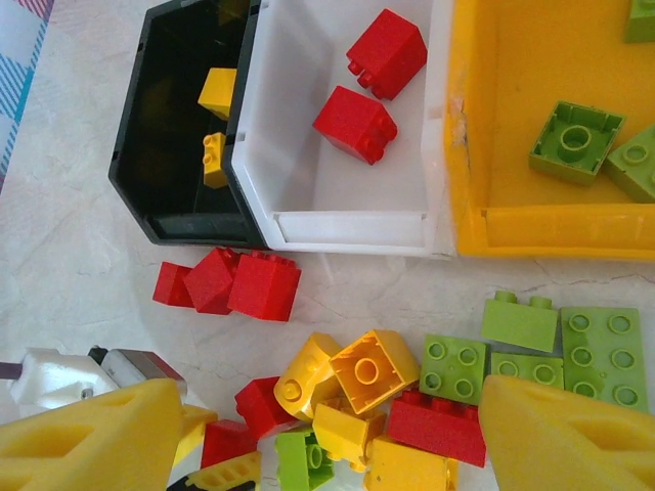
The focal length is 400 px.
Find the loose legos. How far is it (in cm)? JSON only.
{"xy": [374, 373], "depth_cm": 21.1}
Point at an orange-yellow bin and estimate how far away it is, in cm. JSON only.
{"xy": [553, 230], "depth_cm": 18.0}
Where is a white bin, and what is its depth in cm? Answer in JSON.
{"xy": [348, 230], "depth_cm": 23.3}
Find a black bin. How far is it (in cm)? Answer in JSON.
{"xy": [133, 195], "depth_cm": 30.3}
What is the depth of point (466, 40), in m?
0.177
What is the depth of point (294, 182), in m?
0.273
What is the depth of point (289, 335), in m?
0.284
